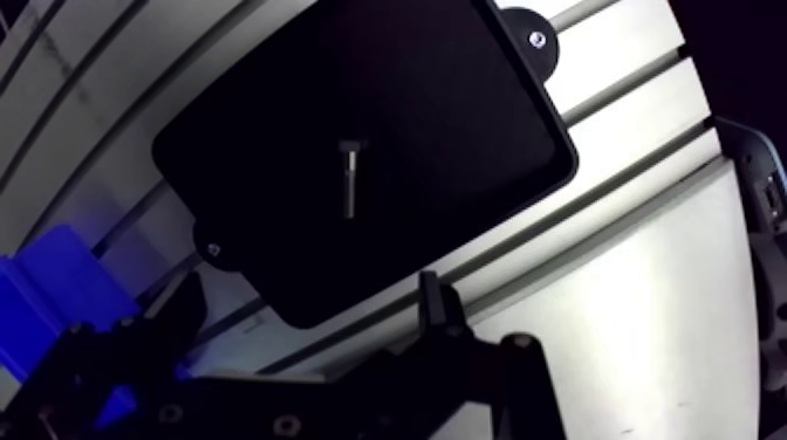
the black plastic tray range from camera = 9.0 inches
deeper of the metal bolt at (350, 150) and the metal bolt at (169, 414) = the metal bolt at (350, 150)
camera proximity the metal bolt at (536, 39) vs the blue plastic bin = the metal bolt
